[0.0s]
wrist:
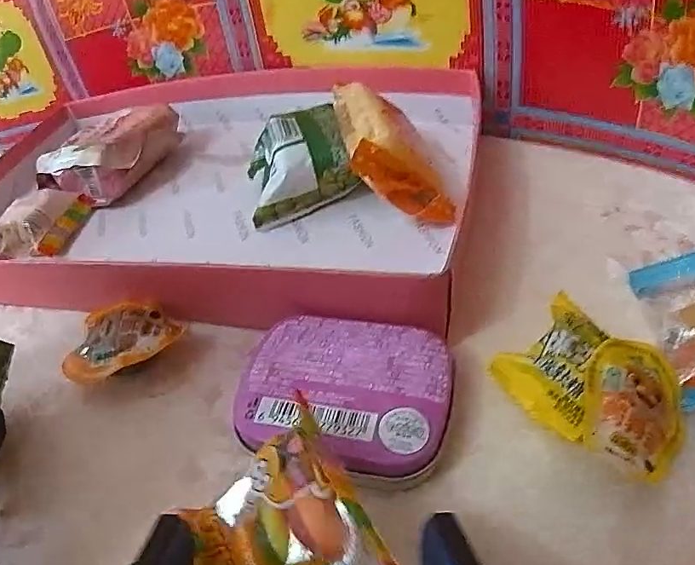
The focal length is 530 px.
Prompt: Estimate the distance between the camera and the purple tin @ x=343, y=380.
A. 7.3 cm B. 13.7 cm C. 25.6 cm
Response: B

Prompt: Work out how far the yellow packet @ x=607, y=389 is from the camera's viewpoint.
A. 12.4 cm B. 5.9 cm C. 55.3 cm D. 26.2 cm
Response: A

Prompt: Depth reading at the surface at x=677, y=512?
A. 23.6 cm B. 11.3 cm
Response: B

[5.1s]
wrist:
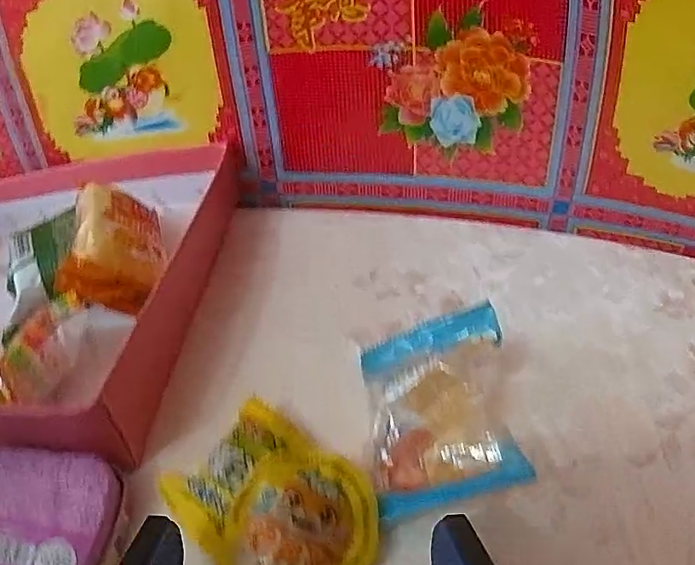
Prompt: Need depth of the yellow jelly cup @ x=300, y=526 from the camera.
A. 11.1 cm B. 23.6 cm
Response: A

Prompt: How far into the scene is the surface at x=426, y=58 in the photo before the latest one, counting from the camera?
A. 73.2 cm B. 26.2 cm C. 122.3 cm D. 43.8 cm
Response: B

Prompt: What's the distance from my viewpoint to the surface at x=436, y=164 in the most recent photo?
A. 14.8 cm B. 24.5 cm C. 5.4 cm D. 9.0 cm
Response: B

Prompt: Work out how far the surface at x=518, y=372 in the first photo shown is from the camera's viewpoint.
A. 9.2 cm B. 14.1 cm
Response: B

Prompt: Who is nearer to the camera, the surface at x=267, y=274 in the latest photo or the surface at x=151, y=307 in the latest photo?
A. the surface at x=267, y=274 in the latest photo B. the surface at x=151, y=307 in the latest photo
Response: B

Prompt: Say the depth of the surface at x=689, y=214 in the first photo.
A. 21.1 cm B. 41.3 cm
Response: A

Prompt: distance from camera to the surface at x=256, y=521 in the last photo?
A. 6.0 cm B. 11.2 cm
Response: B

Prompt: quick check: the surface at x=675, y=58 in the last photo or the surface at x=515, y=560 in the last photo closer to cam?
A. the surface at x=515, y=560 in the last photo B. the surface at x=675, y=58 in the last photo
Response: A

